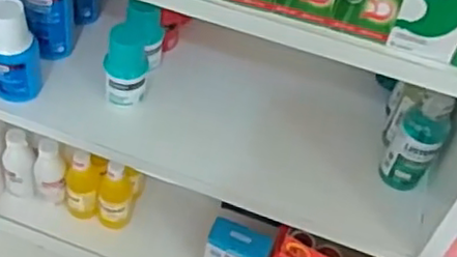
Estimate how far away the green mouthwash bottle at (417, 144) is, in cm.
63.4
